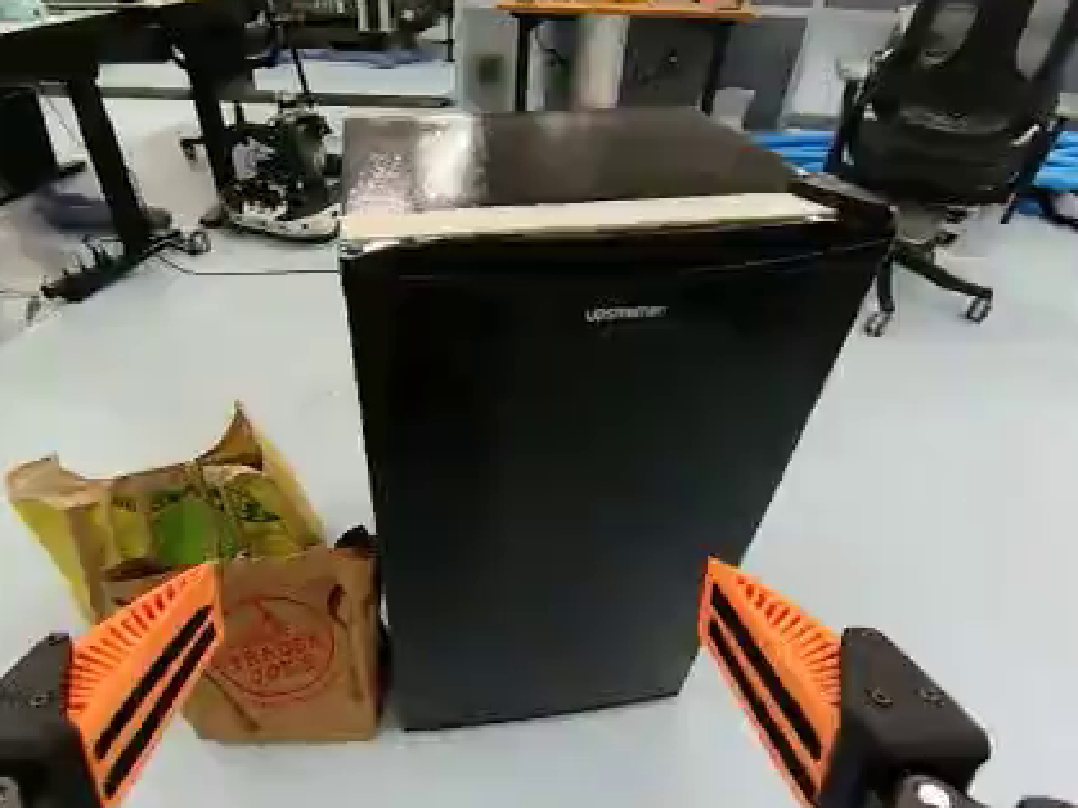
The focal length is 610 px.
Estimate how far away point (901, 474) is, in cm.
139.3
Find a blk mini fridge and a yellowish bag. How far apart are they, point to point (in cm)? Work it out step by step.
Blk mini fridge: at (598, 420), depth ≈ 58.2 cm
Yellowish bag: at (99, 528), depth ≈ 105.1 cm
Difference in the image plane ≈ 76.5 cm
Depth difference = 105.1 − 58.2 = 46.9 cm
Distance = √(difference in the image plane² + depth difference²) = √(76.5² + 46.9²) = 89.7 cm
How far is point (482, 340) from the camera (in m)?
0.51
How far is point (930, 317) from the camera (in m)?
1.92
